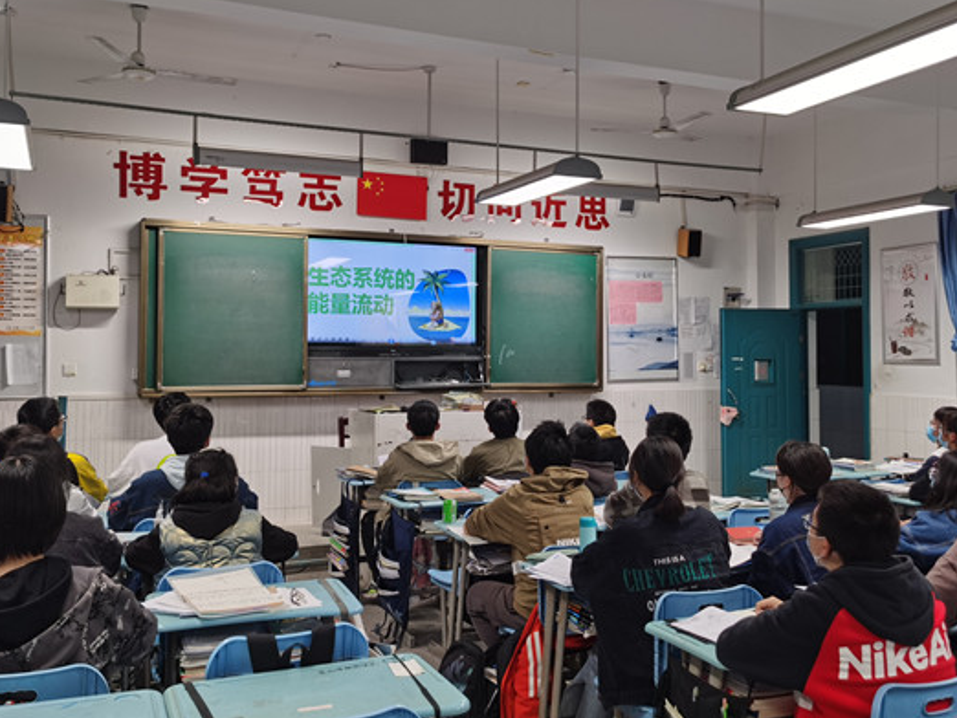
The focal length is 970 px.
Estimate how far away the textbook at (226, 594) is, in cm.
310.9
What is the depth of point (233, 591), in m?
3.094
